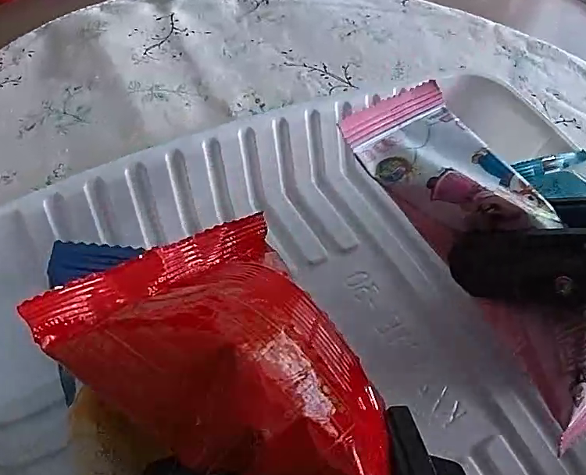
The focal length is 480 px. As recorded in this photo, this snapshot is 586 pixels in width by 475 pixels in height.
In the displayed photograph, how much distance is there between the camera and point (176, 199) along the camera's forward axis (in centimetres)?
17.7

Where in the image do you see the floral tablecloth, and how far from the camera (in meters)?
(21,96), 0.244 meters

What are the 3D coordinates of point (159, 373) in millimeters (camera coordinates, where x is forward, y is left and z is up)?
(84, 25, -25)

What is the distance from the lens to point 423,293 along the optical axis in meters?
0.174

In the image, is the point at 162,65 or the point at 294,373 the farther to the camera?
the point at 162,65

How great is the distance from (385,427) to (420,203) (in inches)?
2.41

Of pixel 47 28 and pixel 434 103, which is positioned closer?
pixel 434 103

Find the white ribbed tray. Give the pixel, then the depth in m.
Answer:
[318,150], 0.200 m

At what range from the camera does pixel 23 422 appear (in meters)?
0.130

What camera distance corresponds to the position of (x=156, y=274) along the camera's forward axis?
110 mm

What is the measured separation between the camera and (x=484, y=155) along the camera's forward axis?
131 millimetres

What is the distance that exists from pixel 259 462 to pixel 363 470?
18mm

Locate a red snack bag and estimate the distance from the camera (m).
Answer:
(232, 377), 0.080 m

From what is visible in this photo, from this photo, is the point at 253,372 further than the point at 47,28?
No

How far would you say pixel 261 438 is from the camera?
76mm

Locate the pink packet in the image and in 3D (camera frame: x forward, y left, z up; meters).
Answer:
[435, 174], at (0.125, -0.038, 0.018)

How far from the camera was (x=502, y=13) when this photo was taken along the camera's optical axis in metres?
1.522

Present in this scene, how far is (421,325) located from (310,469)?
0.100 m

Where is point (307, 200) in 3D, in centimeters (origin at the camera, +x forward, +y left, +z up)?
(19.8, -0.6, 1.5)

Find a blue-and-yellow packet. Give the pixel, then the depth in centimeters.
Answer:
[99, 439], 9.3 centimeters

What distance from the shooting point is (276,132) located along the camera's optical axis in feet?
0.613
